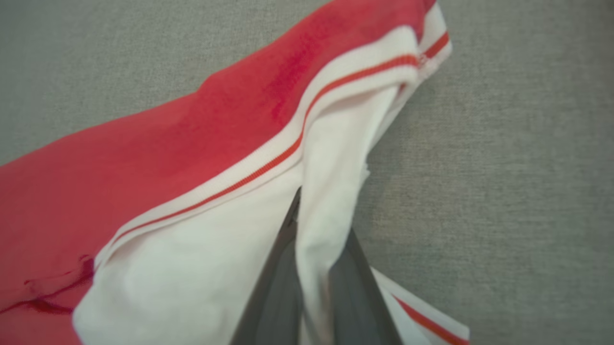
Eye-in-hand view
How far off is the spot at pixel <422, 90> from whoever took this picture? Report lengths in m. Tell me briefly.
=> 0.111 metres or so.
How far off is the spot at pixel <527, 13> from whoever took this picture? Report lengths in m. Tell me briefly.
=> 0.110 metres or so.
How far off is the spot at pixel <441, 229> from whoever took this picture? Report lengths in m. Tell me briefly.
=> 0.098 metres or so.
How far off is the spot at pixel <563, 247> from whoever took this picture? Report lengths in m. Tell me briefly.
=> 0.088 metres or so.
How far off is the spot at pixel <548, 121> from whoever took this picture? Report lengths in m. Tell me briefly.
=> 0.097 metres or so.
How far off is the spot at pixel <79, 100> from whoever took this picture? Report lengths in m. Tell me briefly.
=> 0.160 metres or so.
